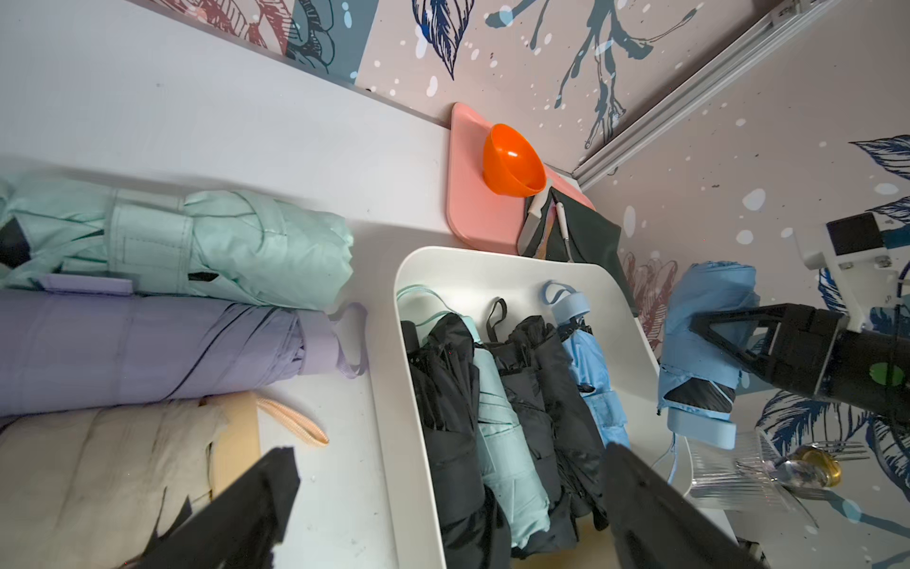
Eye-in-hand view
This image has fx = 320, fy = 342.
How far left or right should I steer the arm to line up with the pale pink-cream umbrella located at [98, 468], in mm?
Left by 151 mm

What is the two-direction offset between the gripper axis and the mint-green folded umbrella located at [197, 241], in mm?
Left by 140 mm and up by 25 mm

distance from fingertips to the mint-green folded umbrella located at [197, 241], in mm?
176 mm

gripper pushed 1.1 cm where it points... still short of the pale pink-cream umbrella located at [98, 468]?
Yes

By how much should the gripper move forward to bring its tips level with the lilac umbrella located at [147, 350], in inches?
2.3 in

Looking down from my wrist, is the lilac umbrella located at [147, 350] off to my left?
Yes

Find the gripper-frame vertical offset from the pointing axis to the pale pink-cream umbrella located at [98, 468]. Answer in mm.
Down by 43 mm

